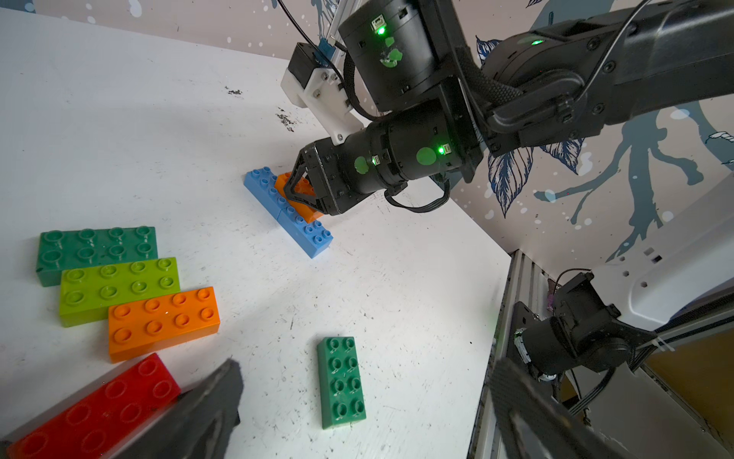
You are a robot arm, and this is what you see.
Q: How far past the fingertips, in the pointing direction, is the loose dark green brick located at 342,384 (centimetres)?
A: 7.5
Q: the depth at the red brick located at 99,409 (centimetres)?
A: 14.5
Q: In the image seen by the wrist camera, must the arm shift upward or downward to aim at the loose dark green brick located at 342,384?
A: down
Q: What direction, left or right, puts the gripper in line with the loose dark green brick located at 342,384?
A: left
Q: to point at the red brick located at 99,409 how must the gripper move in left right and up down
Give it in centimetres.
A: 15.0 left, 6.4 down
